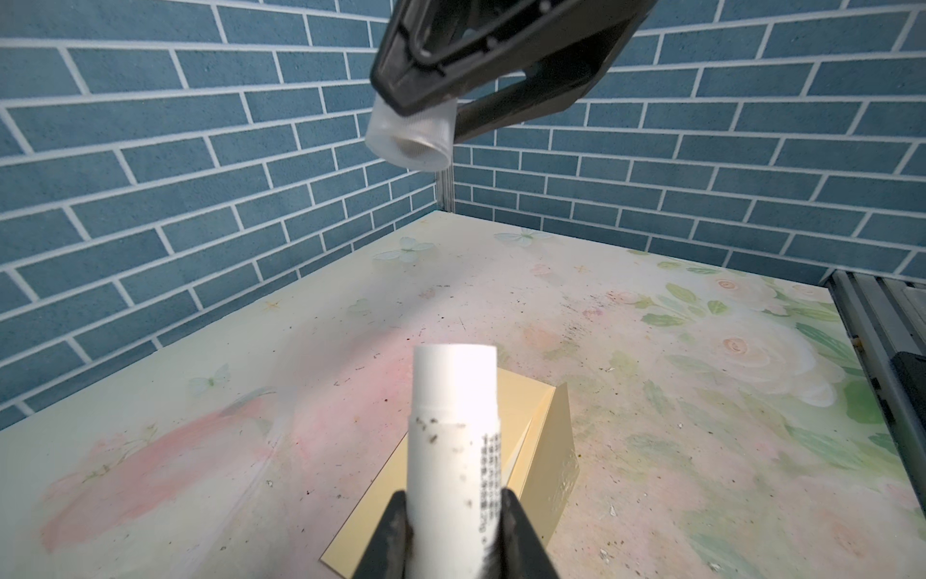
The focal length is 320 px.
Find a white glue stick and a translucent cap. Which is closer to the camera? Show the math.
White glue stick: at (454, 426), depth ≈ 7.7 cm
Translucent cap: at (410, 135), depth ≈ 9.9 cm
Compare the depths: 7.7 < 9.9
Answer: white glue stick
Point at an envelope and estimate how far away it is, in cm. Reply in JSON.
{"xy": [541, 440], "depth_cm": 29.3}
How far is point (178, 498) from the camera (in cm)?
26.8
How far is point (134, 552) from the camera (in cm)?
23.8
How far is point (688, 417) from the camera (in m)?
0.309
